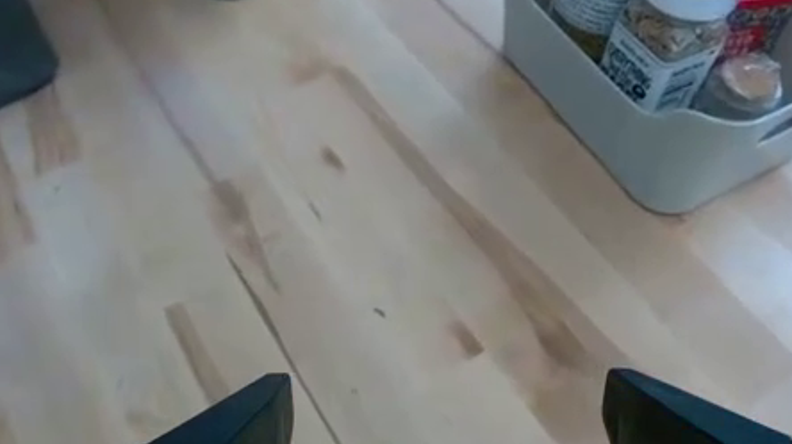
The red-lidded box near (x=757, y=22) lies ahead of the gripper tips, along the gripper axis, by 24.9 centimetres.
To bring the fingertips to the grey bin near (x=678, y=156), the gripper must move 12.7 centimetres right, 2.4 centimetres up and 20.4 centimetres forward.
The approach-axis offset between the TCP and the white-lidded jar near (x=669, y=31) is 20.5 centimetres.
To line up with the white-lidded jar near (x=669, y=31), the gripper must shift right.
